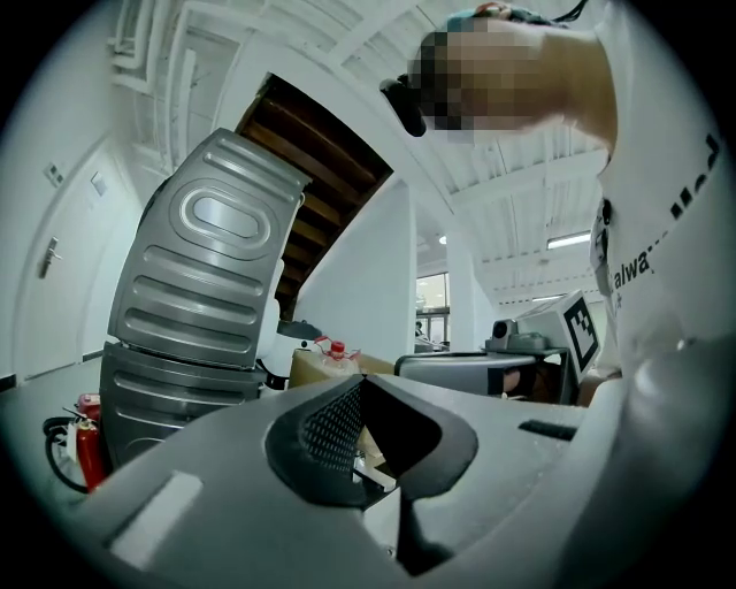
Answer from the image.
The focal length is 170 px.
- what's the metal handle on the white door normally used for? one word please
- opening
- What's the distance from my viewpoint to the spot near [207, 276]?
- 1.3 ft
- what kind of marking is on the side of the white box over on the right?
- a black and white square-block marker
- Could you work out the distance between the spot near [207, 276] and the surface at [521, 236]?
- 10.3 ft
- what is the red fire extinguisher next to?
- it's next to the tall grey ribbed casing on the left.
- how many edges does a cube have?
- twelve edges
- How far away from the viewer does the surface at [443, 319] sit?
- 20.6 ft
